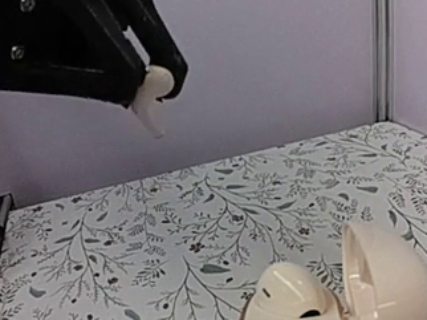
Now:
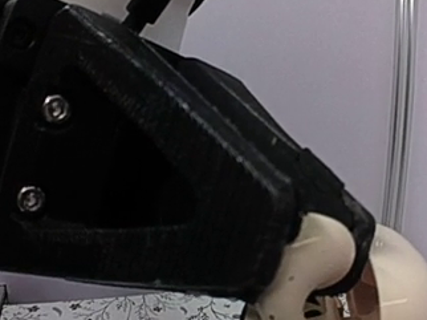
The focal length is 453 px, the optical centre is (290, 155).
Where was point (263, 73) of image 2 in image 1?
out of view
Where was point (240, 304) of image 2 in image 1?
[233, 176]
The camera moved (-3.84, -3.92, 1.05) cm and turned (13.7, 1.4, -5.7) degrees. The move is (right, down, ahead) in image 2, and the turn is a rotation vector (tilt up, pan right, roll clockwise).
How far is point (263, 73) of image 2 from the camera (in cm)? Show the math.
Match in image 1: out of view, so can't triangulate
Estimated depth ≈ 75.4 cm
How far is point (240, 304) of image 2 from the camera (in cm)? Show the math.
Match in image 1: (233, 176)
Lens distortion: too large to triangulate
Estimated depth ≈ 64.1 cm
